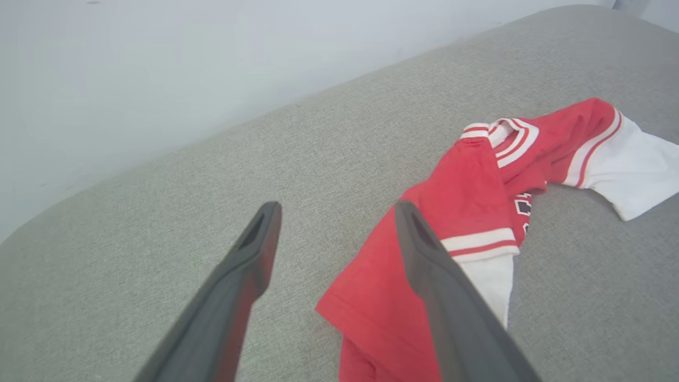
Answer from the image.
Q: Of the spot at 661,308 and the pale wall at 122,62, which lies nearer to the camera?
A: The spot at 661,308
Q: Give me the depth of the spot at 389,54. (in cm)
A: About 65.3cm
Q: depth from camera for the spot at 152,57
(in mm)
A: About 471mm
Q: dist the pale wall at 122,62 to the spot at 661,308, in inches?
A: About 28.6in
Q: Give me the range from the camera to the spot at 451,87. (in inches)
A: About 15.3in
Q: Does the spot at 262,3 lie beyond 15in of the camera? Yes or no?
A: Yes
